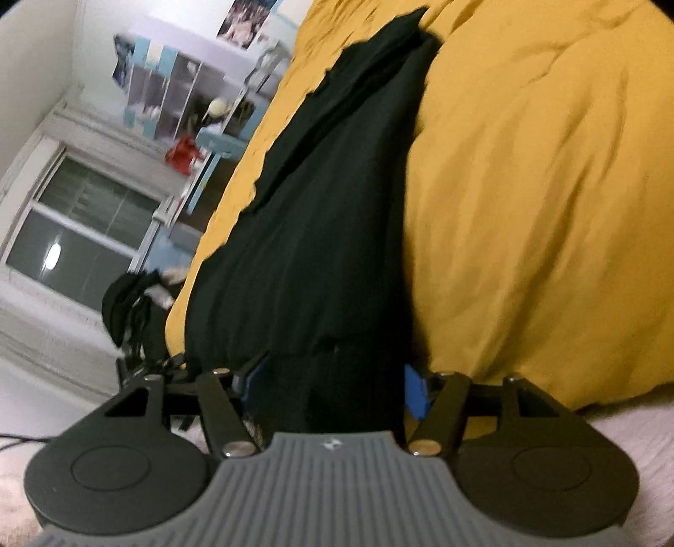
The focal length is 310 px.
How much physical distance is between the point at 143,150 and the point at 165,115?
18.31 inches

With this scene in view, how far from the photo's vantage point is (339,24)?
47.57 inches

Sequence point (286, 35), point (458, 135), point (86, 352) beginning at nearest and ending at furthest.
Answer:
point (458, 135) → point (286, 35) → point (86, 352)

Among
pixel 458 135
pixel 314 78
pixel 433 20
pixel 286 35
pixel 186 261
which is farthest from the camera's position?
pixel 186 261

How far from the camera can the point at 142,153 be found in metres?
2.66

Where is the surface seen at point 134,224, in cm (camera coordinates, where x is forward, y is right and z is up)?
(283.5, -218.0, 63.7)

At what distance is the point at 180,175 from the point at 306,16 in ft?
7.06

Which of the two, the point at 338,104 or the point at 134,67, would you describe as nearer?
the point at 338,104

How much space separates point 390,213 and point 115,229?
3.50 m

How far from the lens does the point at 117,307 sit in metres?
2.08

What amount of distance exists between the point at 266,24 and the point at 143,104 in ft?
4.94

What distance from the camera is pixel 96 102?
93.83 inches

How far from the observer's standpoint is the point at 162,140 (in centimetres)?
279.1

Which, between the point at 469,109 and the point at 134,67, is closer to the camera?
the point at 469,109

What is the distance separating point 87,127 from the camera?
7.463 ft

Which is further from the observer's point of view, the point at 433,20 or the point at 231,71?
the point at 231,71

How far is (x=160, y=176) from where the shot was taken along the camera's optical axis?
2772mm

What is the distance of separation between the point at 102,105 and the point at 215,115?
1.94m

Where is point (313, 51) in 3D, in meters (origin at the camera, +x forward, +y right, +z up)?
(1.305, -0.132, 1.195)

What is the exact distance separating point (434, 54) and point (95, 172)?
379.1cm

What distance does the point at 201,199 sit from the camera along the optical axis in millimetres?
2758

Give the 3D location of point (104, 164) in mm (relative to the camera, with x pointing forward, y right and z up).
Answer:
(2501, -2479, 1268)

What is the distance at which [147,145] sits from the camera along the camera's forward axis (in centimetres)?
268.2
